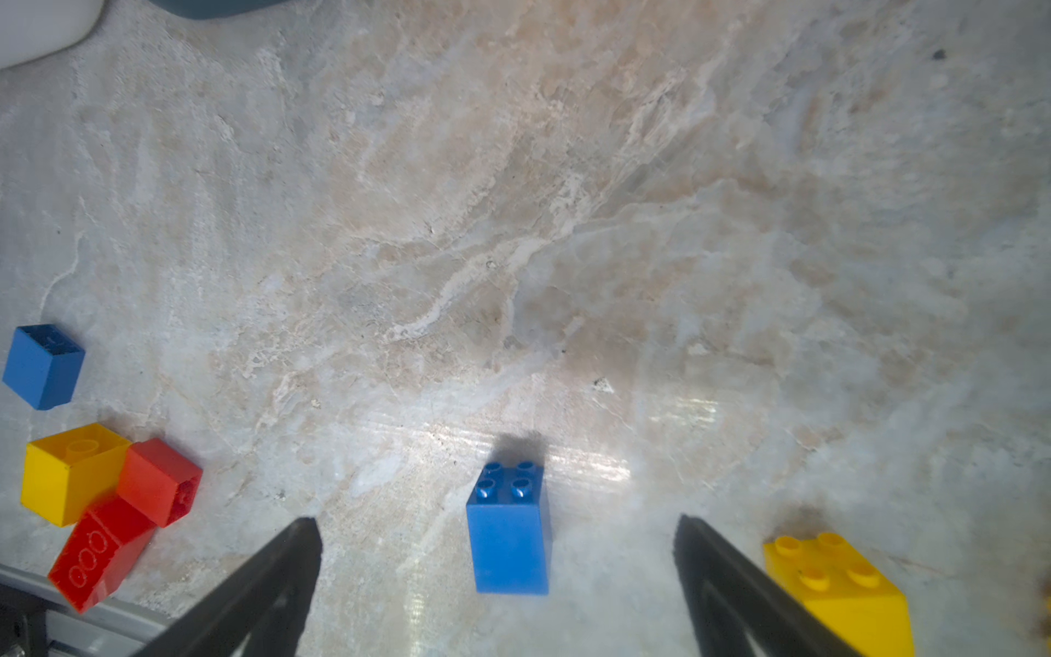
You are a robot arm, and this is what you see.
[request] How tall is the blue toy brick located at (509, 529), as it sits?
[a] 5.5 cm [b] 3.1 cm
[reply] [b] 3.1 cm
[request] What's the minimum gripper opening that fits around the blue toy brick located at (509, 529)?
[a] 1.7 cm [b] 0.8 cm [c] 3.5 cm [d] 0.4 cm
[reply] [c] 3.5 cm
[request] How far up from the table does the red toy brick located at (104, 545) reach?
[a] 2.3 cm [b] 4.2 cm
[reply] [a] 2.3 cm
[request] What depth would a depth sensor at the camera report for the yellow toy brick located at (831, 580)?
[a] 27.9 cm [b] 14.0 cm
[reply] [b] 14.0 cm
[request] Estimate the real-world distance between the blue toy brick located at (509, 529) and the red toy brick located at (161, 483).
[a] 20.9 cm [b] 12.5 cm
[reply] [a] 20.9 cm
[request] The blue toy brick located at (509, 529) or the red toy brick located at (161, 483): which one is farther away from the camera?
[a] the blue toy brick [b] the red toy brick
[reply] [b] the red toy brick
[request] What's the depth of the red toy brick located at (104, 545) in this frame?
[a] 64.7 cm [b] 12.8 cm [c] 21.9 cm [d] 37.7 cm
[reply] [c] 21.9 cm
